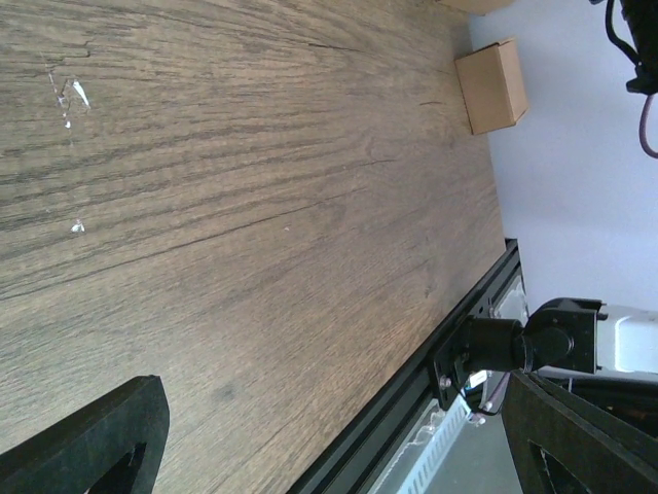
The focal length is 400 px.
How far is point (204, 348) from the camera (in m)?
0.229
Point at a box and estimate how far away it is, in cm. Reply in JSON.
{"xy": [489, 74], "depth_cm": 55.1}
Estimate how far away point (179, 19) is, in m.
0.232
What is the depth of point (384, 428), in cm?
36.1
